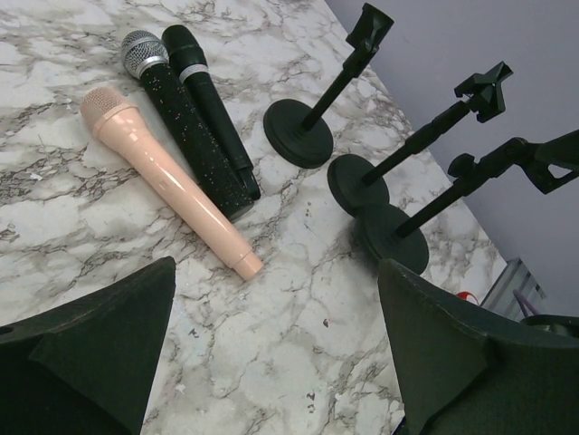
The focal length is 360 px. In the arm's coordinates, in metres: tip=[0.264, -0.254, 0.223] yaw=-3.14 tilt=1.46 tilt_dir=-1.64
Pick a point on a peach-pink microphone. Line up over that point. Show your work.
Peach-pink microphone: pixel (113, 118)
Spot straight below the gripper: (157, 356)
Error right in the image ≈ -0.091 m
Error up in the image ≈ 0.190 m
Image right, in the arm's axes = (cos(yaw), sin(yaw)) = (cos(-3.14), sin(-3.14)) = (-1.000, -0.002)
Image up, in the arm's axes = (-sin(yaw), cos(yaw)) = (0.002, -1.000)
Move = error right · image right + error up · image up = -0.091 · (-1.000, -0.002) + 0.190 · (0.002, -1.000) = (0.091, -0.190) m
Goal = tip + move = (0.264, -0.254) + (0.091, -0.190) = (0.355, -0.444) m
Distance to move = √(0.091² + (-0.190)²) = 0.211 m
Lined up before moving (within 0.02 m)? 0.211 ≥ 0.02, so no
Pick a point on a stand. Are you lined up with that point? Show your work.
Stand: pixel (356, 183)
Spot straight below the gripper: (157, 356)
Error right in the image ≈ 0.225 m
Error up in the image ≈ 0.260 m
Image right, in the arm's axes = (cos(yaw), sin(yaw)) = (cos(-3.14), sin(-3.14)) = (-1.000, -0.002)
Image up, in the arm's axes = (-sin(yaw), cos(yaw)) = (0.002, -1.000)
Move = error right · image right + error up · image up = 0.225 · (-1.000, -0.002) + 0.260 · (0.002, -1.000) = (-0.224, -0.260) m
Goal = tip + move = (0.264, -0.254) + (-0.224, -0.260) = (0.040, -0.514) m
Distance to move = √((-0.224)² + (-0.260)²) = 0.343 m
Lined up (within 0.02 m)? 0.343 ≥ 0.02, so no
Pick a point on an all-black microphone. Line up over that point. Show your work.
All-black microphone: pixel (187, 61)
Spot straight below the gripper: (157, 356)
Error right in the image ≈ -0.041 m, after correcting for the viewing angle (in raw pixels, the point is right of the landing spot)
Error up in the image ≈ 0.318 m
Image right, in the arm's axes = (cos(yaw), sin(yaw)) = (cos(-3.14), sin(-3.14)) = (-1.000, -0.002)
Image up, in the arm's axes = (-sin(yaw), cos(yaw)) = (0.002, -1.000)
Move = error right · image right + error up · image up = -0.041 · (-1.000, -0.002) + 0.318 · (0.002, -1.000) = (0.042, -0.318) m
Goal = tip + move = (0.264, -0.254) + (0.042, -0.318) = (0.306, -0.572) m
Distance to move = √(0.042² + (-0.318)²) = 0.321 m
Lined up before moving (within 0.02 m)? 0.321 ≥ 0.02, so no
